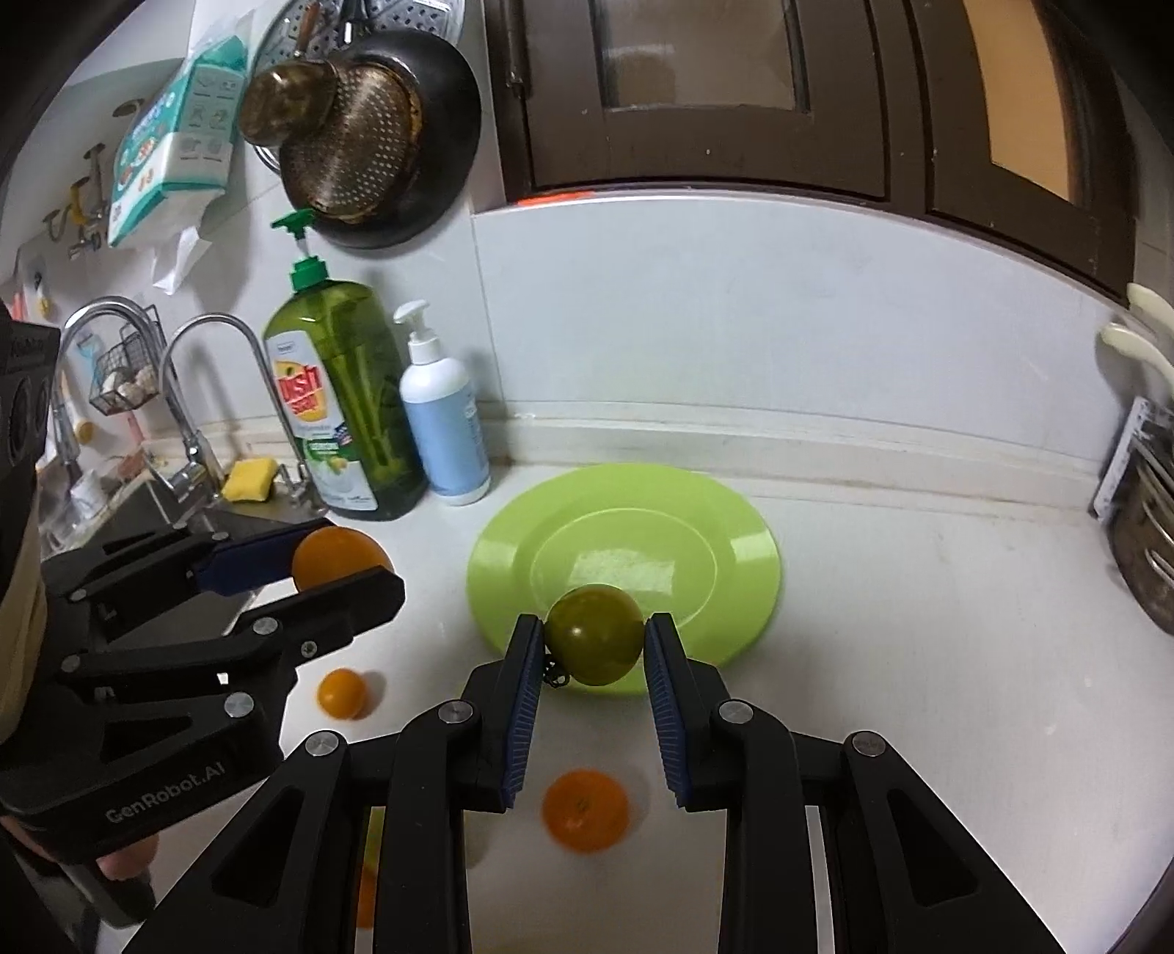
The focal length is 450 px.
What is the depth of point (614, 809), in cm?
17.1
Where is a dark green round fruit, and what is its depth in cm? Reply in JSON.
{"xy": [596, 643], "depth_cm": 11.5}
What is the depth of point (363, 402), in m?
0.34
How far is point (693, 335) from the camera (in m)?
0.36
